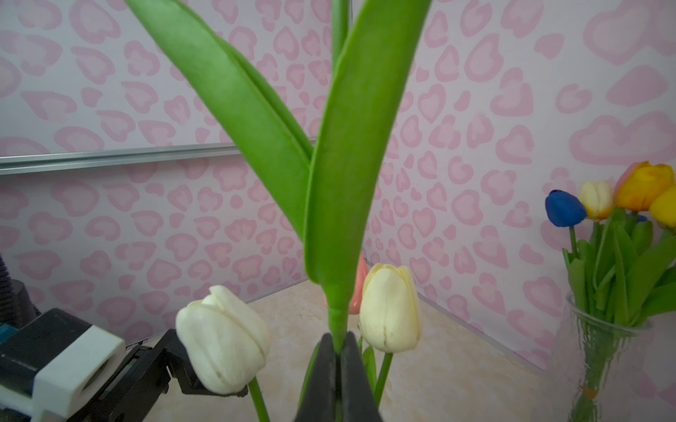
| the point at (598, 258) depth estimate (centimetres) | 27 |
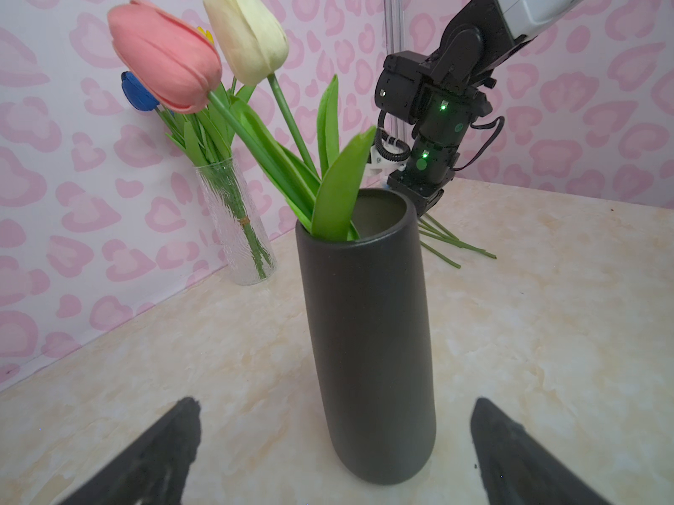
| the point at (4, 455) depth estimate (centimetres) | 31 |
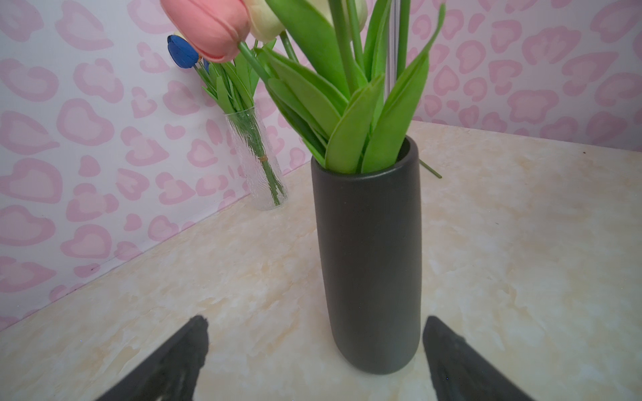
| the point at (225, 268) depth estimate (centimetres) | 39 |
